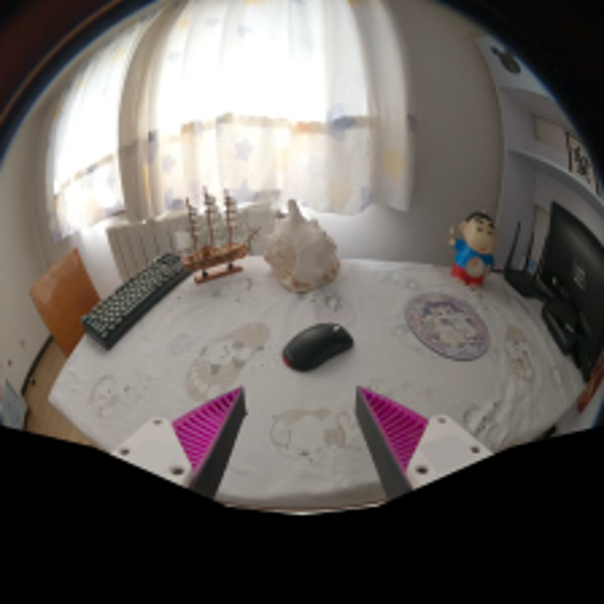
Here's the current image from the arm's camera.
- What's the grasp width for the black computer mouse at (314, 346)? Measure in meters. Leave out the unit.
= 0.058
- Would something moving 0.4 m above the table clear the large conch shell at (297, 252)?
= Yes
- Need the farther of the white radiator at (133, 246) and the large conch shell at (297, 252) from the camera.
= white radiator
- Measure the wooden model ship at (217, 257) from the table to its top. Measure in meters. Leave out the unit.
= 0.165
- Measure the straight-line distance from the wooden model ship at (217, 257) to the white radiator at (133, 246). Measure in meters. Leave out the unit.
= 0.621
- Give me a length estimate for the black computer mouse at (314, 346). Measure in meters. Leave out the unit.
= 0.114
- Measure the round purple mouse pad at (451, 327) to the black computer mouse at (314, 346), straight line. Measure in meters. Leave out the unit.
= 0.313
